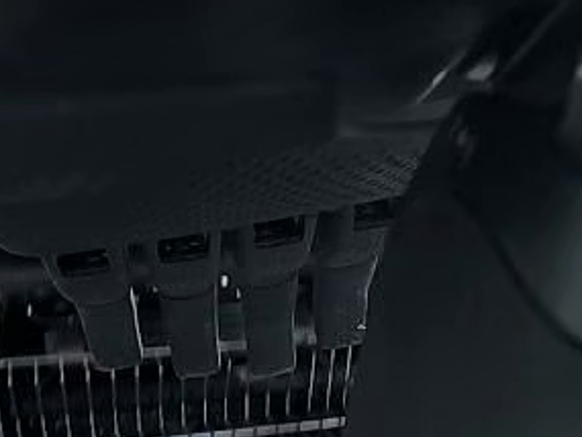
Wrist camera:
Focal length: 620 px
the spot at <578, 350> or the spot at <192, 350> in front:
the spot at <578, 350>
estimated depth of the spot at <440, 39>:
6.6cm
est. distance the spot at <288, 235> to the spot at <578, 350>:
5.7cm
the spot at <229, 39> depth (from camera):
6.3cm
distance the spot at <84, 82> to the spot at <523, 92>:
4.3cm
